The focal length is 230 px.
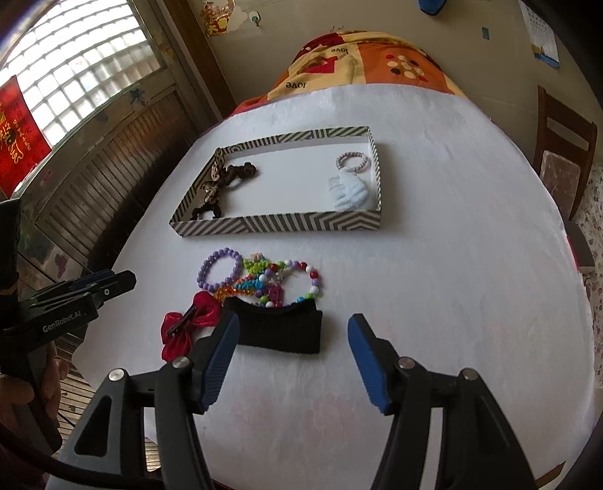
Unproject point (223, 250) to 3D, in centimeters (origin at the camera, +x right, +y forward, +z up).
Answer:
(-9.5, 31.5, 1.0)

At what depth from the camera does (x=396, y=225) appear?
26.9 centimetres

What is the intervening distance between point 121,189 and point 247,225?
0.468m

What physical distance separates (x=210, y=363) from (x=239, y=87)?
1017mm

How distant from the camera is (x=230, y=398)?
0.206 metres

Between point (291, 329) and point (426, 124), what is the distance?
0.466 metres

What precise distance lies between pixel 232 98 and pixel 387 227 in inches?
35.45

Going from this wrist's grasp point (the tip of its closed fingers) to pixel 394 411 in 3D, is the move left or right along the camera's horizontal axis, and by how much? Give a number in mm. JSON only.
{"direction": "right", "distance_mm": 34}

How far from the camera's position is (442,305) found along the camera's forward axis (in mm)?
200

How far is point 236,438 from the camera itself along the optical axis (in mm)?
178

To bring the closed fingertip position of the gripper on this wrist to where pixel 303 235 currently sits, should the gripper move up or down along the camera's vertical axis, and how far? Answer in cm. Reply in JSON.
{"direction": "up", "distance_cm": 6.6}

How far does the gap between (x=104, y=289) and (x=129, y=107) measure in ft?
2.025

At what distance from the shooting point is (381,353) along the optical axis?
8.2 centimetres

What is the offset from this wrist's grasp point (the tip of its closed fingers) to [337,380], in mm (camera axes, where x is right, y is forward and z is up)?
(42, 64, -80)

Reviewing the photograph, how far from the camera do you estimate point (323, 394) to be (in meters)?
0.189

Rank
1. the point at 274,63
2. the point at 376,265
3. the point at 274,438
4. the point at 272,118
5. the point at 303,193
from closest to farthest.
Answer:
the point at 274,438, the point at 376,265, the point at 303,193, the point at 272,118, the point at 274,63

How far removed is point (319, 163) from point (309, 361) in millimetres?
318

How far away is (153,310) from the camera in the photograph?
11.84 inches

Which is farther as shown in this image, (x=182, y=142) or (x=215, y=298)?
(x=182, y=142)

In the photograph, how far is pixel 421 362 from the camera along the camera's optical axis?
0.178 meters

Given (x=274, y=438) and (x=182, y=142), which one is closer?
(x=274, y=438)

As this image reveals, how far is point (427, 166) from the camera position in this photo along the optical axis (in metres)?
0.313

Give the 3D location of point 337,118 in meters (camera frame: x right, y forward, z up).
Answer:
(0.097, 0.417, 0.292)

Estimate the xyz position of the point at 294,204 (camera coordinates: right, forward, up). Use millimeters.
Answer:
(5, 336, 78)

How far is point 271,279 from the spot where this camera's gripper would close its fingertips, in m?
0.136

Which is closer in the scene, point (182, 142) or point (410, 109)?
point (410, 109)

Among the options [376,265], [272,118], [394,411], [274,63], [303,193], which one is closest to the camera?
[394,411]
